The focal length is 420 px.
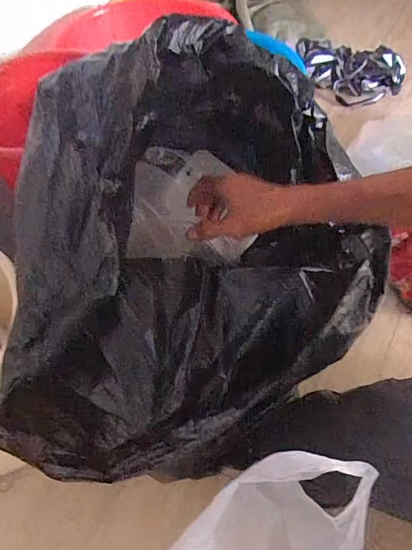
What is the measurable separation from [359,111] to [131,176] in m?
0.919

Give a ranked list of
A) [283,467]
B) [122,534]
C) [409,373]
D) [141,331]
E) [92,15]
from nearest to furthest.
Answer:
[283,467]
[141,331]
[122,534]
[409,373]
[92,15]

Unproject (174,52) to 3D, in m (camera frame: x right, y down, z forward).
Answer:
(-0.032, -0.232, 0.476)

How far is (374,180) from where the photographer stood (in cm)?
44.9

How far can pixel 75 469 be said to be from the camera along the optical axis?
1.364ft

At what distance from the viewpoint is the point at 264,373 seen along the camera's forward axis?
473 mm

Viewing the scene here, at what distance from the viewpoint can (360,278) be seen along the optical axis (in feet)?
1.696

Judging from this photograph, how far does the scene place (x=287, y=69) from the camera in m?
0.535

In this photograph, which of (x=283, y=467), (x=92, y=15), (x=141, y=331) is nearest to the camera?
(x=283, y=467)

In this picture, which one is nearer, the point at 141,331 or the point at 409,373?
the point at 141,331

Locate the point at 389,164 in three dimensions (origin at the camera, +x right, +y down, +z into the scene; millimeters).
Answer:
(397, -232, 920)

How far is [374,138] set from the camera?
0.927m

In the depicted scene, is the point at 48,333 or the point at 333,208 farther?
the point at 333,208

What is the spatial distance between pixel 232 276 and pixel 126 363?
0.518 ft

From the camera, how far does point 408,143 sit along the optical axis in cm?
90.7

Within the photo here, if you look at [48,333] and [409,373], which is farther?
[409,373]

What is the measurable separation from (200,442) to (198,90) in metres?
0.410

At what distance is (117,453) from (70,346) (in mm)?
127

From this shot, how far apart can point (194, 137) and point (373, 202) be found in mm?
279

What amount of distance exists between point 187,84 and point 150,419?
1.268 ft

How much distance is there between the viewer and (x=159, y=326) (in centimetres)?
46.2

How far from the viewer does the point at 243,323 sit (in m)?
0.485

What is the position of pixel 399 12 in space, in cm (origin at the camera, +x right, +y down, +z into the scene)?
(66.0, -87.5, 151.2)
